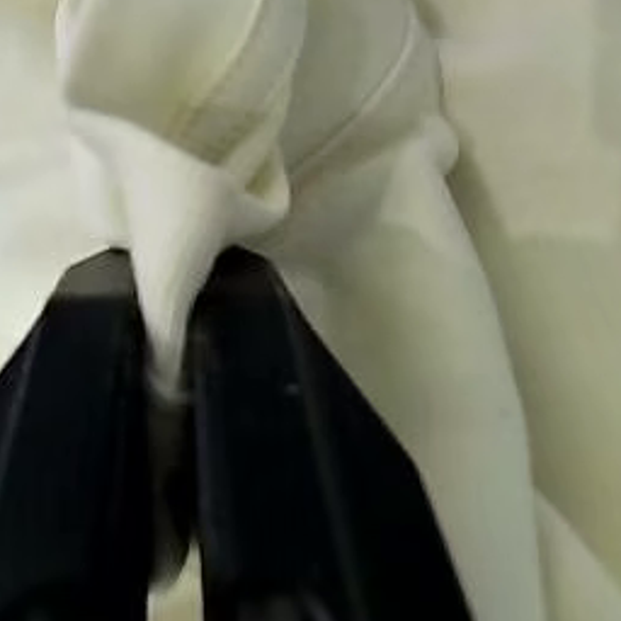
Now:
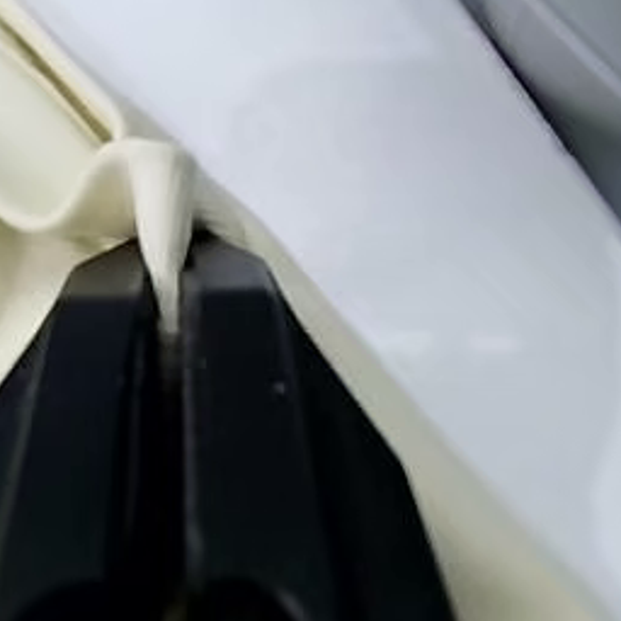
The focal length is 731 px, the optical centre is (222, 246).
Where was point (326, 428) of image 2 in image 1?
on the gripper
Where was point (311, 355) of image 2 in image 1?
on the gripper
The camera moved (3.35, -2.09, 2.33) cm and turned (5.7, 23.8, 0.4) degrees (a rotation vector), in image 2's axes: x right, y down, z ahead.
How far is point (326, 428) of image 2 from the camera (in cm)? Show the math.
Same point in image 1: it moves with the camera, so can't triangulate
Estimated depth ≈ 6.7 cm
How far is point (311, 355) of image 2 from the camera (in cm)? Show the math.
Same point in image 1: it moves with the camera, so can't triangulate
Estimated depth ≈ 7.4 cm
